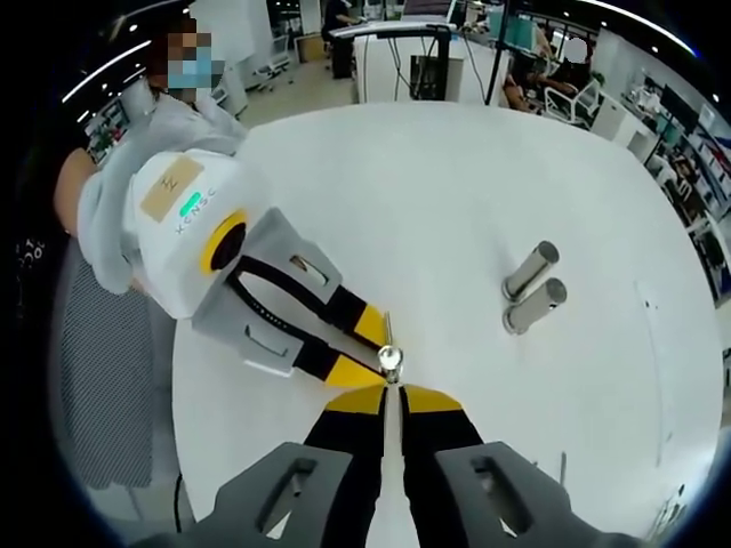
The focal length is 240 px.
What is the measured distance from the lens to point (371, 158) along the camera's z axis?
0.950 feet

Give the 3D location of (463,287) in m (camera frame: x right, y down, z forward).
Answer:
(0.071, 0.008, 0.202)

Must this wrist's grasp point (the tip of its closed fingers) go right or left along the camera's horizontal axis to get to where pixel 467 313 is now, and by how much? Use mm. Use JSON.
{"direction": "right", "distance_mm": 68}

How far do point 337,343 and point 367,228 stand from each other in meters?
0.113

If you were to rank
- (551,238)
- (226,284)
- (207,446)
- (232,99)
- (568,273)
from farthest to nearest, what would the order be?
(232,99) > (551,238) > (568,273) > (207,446) > (226,284)

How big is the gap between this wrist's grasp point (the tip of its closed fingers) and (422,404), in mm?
44

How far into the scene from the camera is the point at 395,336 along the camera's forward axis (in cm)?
18.5

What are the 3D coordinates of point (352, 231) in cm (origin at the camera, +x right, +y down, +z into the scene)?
(-2.8, -4.6, 23.3)

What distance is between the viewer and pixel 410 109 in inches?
14.51

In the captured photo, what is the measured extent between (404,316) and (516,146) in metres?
0.346

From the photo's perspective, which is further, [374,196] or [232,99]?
[232,99]

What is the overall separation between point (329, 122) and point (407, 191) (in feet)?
0.752

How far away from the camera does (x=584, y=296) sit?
19.1cm

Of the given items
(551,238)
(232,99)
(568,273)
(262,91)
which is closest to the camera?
(568,273)

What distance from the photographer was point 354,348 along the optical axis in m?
0.181

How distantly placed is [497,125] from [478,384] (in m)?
0.436

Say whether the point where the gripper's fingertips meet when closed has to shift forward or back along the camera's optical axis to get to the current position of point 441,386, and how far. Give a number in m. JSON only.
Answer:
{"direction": "forward", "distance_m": 0.039}

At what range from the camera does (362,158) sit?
291 millimetres

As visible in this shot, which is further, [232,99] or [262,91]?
[262,91]

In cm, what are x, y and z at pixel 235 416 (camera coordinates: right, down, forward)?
(-12.2, 11.6, 15.2)

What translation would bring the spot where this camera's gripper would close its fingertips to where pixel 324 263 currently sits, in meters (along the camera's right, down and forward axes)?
(-0.038, -0.071, 0.018)

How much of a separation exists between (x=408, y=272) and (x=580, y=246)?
22.4cm

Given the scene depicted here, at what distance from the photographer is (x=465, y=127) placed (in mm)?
335

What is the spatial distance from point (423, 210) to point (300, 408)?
0.217 meters

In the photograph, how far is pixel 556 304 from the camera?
0.126 meters

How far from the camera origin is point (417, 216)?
0.240m

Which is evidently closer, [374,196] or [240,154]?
[374,196]
